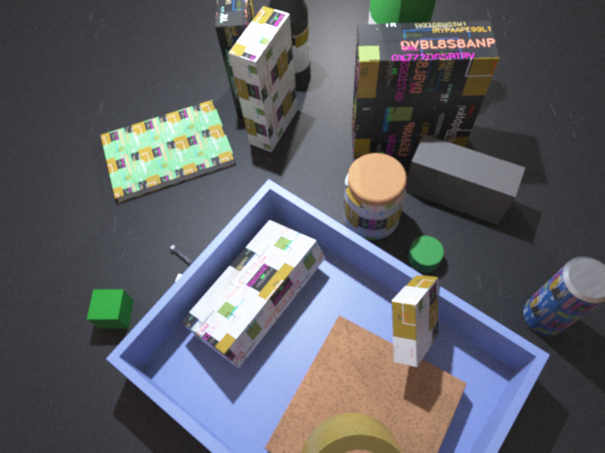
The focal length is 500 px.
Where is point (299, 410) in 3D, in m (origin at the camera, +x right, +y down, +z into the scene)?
(-0.004, 0.213, 0.581)

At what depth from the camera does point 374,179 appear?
2.077 ft

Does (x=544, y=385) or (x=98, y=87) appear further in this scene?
(x=98, y=87)

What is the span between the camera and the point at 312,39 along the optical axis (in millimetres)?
905

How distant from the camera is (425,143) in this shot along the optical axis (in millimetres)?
692

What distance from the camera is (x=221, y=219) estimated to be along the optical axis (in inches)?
29.20

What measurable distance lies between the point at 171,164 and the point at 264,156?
0.144m

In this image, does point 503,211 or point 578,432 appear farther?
point 503,211

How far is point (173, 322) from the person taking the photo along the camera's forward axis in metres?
0.650

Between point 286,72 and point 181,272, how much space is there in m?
0.326

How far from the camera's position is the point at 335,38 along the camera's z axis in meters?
0.904

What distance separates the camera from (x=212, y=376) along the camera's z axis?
633 millimetres

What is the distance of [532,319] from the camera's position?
62.6cm

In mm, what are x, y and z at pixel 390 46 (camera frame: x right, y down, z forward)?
(108, -221, 615)

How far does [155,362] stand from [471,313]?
397 mm

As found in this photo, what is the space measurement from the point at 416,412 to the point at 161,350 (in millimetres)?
327

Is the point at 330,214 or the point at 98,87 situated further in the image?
the point at 98,87
